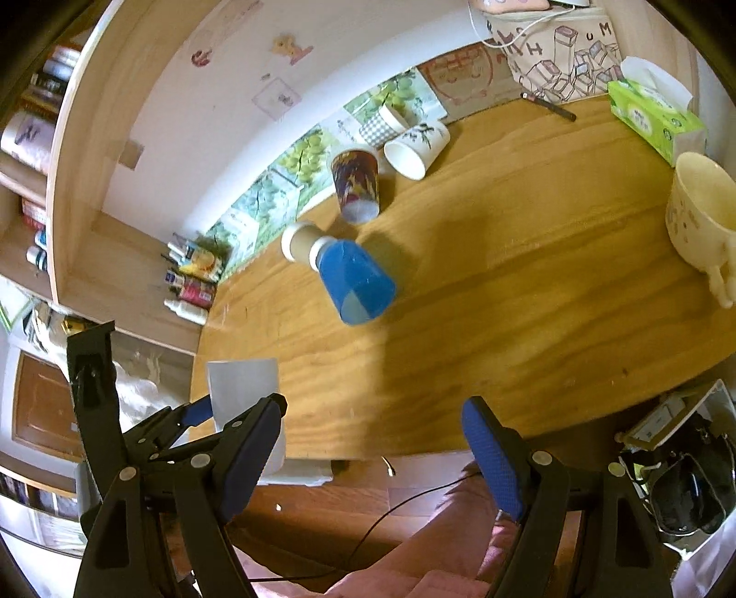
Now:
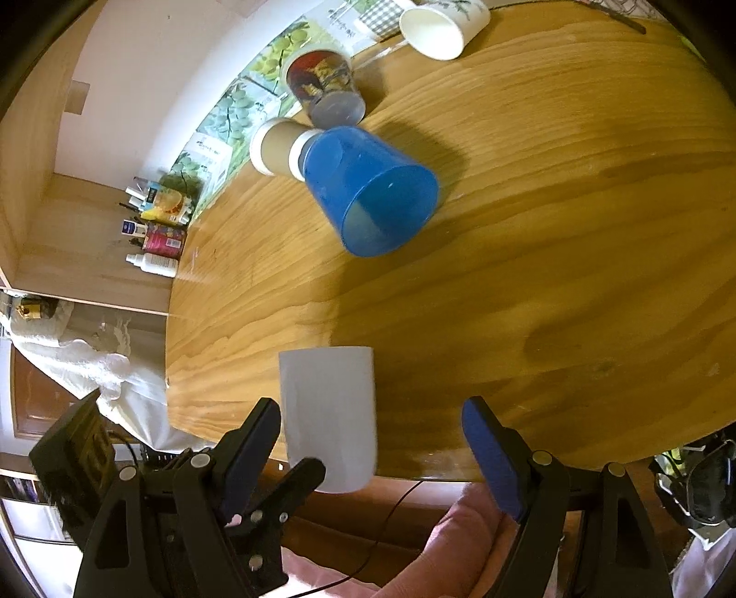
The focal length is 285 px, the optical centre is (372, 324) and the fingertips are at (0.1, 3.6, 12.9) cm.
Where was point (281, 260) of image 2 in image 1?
[301, 322]
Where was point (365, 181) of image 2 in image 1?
[356, 282]
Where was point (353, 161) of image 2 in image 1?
[350, 264]
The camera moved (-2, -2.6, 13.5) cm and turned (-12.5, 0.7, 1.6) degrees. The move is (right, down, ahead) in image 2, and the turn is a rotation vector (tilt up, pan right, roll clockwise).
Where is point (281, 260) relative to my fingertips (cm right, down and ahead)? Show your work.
Match in image 1: (301, 322)
Lens distortion: too large to triangulate
Depth by eye: about 27.7 cm
Right of the camera: about -9.4 cm
Down from the camera: about -6.6 cm
From the fingertips = (right, down, depth) - fingertips = (-9.4, -6.6, 27.7) - (0.1, 3.6, 12.9) = (-9.5, -10.2, 14.8) cm
Is that point where the fingertips would close? no
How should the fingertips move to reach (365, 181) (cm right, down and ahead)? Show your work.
Match in image 1: (356, 282)
Lens distortion: too large to triangulate
Depth by eye: about 14.1 cm
Right of the camera: about -0.4 cm
Down from the camera: about -7.8 cm
From the fingertips = (right, down, depth) - fingertips = (-0.4, -7.8, 14.1) - (0.1, 3.6, 12.9) = (-0.5, -11.4, 1.2) cm
Is that point where the fingertips would close? no
